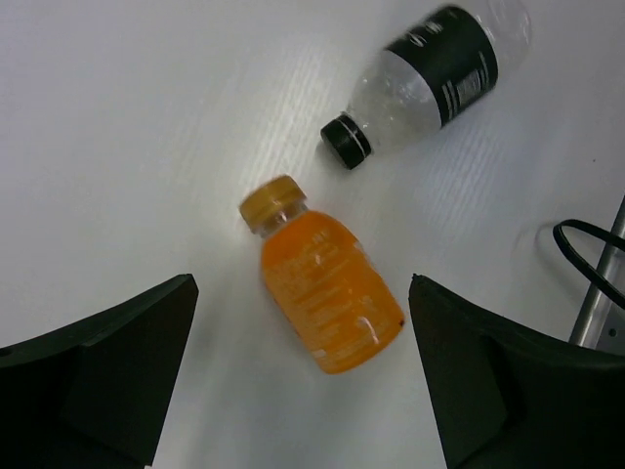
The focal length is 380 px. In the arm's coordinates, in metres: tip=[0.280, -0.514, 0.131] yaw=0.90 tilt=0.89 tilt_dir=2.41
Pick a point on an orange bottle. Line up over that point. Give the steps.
Orange bottle: at (346, 317)
Where the gripper would land: (294, 270)
Error right in the picture ≈ 0.028 m
Error up in the picture ≈ -0.025 m
Picture right, in the arm's axes = (cos(yaw), sin(yaw)) = (cos(0.90), sin(0.90)) = (0.622, 0.783)
Picture up, in the arm's axes = (-sin(yaw), cos(yaw)) = (-0.783, 0.622)
Move = error right × picture right + error up × picture up = 0.028 × (0.622, 0.783) + (-0.025) × (-0.783, 0.622) = (0.037, 0.006) m
Goal = tip + move = (0.280, -0.514) + (0.037, 0.006) = (0.317, -0.508) m
Distance to move = √(0.037² + 0.006²) = 0.037 m
Lined up before moving (within 0.02 m)? 0.037 ≥ 0.02, so no
